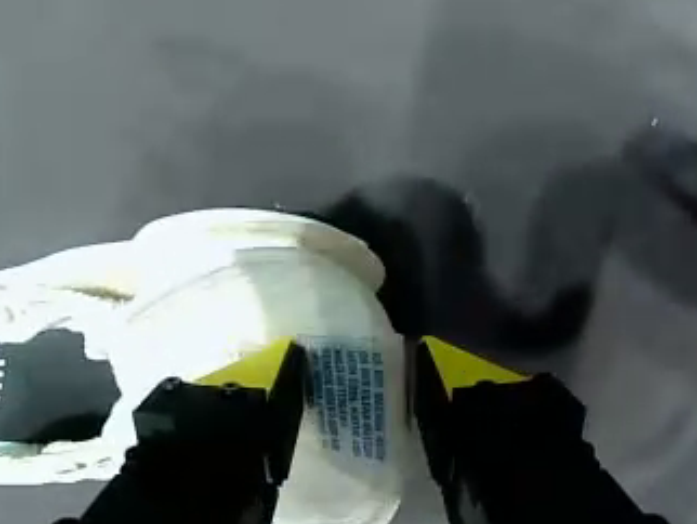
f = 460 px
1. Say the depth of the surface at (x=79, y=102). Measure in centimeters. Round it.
Somewhere near 20cm.
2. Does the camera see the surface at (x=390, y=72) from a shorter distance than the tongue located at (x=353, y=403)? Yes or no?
No
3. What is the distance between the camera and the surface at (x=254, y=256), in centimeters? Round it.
It's about 14cm away.
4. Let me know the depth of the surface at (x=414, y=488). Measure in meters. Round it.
The depth is 0.22m.
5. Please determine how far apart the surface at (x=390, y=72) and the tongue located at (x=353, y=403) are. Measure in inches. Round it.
Just about 6in.
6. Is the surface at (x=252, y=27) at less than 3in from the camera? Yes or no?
No
